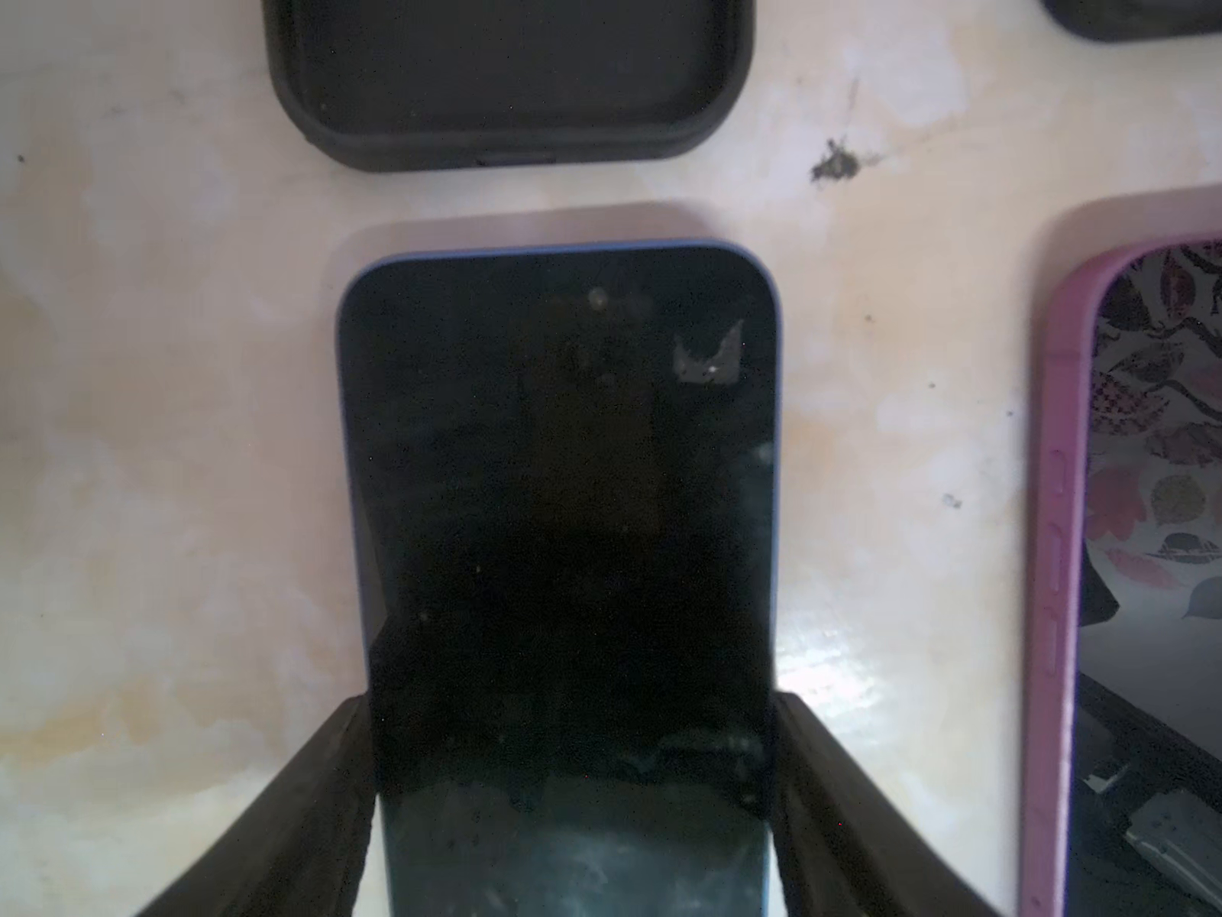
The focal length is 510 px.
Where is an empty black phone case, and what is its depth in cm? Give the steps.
Location: (505, 71)
Opposite edges: (273, 85), (743, 85)
Size in the image = 743 − 273 = 470 px
Real size ≈ 7.5 cm
Depth = focal length × real size ÷ size in the image = 510 × 7.5 ÷ 470 = 8.1 cm
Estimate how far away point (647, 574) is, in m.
0.09
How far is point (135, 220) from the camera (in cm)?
8.9
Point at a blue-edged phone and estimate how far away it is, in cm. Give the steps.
Location: (560, 476)
Opposite edges: (358, 584), (776, 578)
Size in the image = √((776 − 358)² + (584 − 578)²) = 418 px
Real size ≈ 7.2 cm
Depth = focal length × real size ÷ size in the image = 510 × 7.2 ÷ 418 = 8.8 cm
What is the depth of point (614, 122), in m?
0.08
